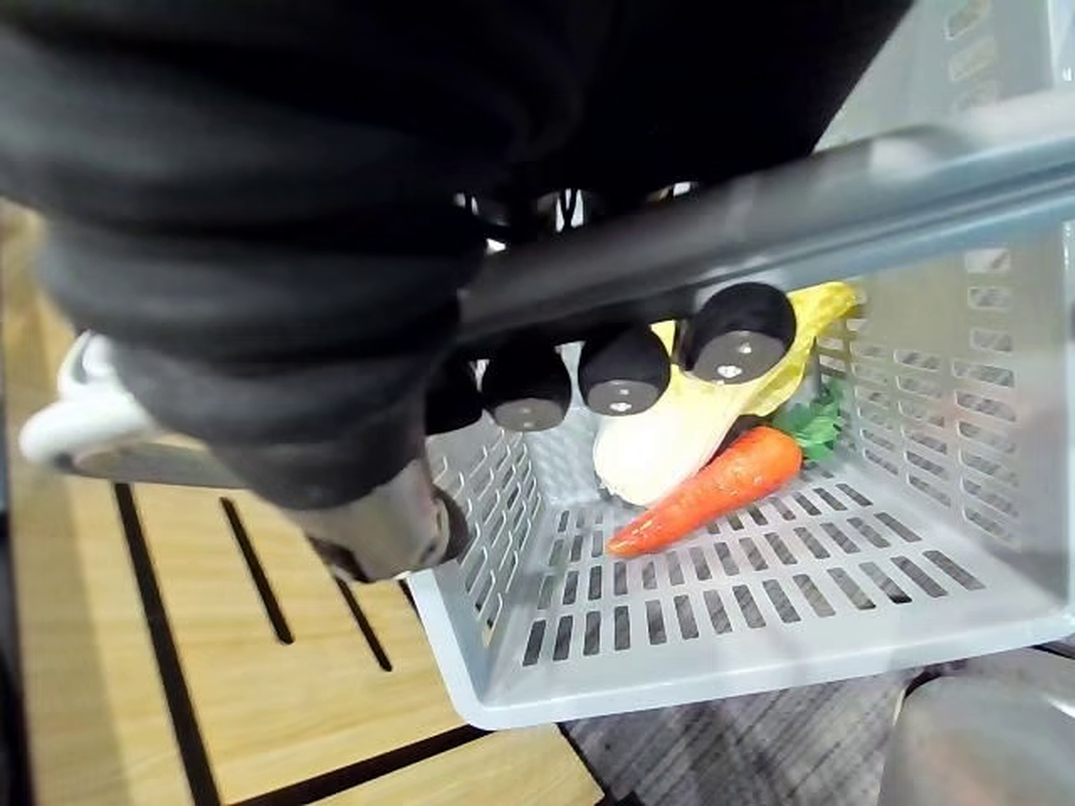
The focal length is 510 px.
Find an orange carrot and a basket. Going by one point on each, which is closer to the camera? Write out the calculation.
Orange carrot: at (763, 460), depth ≈ 32.2 cm
Basket: at (916, 549), depth ≈ 26.1 cm
Depths: 26.1 < 32.2
Answer: basket
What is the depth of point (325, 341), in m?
0.051
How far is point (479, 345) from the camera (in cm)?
10.0
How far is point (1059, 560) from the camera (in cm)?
20.1
